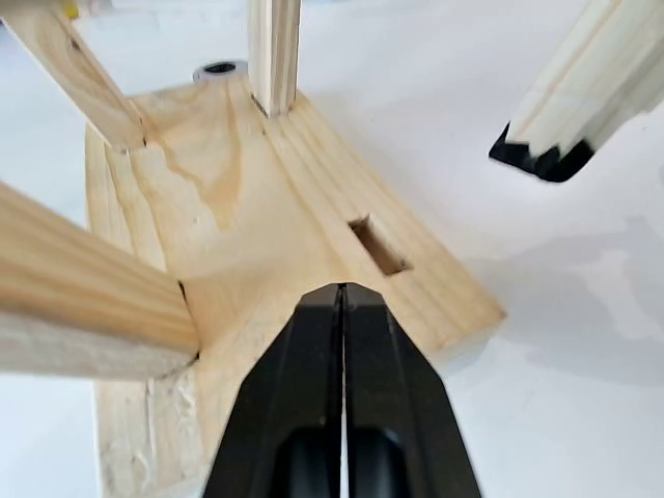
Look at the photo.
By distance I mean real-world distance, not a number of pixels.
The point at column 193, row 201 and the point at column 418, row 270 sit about 11 centimetres from each other.
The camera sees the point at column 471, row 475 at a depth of 5 centimetres.
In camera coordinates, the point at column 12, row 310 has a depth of 6 centimetres.
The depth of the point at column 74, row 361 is 8 centimetres.
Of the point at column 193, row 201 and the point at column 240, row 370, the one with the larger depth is the point at column 193, row 201.
